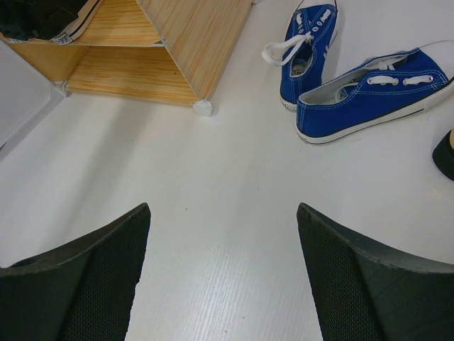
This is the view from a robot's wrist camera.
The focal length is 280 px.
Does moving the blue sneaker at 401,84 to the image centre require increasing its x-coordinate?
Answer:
no
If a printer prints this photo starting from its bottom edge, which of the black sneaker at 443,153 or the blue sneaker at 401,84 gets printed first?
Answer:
the black sneaker
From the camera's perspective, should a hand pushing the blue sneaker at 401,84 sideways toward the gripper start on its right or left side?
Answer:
right
